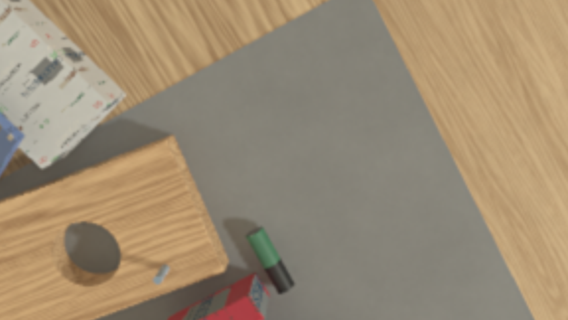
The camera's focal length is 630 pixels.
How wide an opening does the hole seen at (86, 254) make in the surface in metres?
0.048
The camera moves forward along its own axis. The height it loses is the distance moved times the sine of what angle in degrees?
76
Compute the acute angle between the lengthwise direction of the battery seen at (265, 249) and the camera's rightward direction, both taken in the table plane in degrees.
62
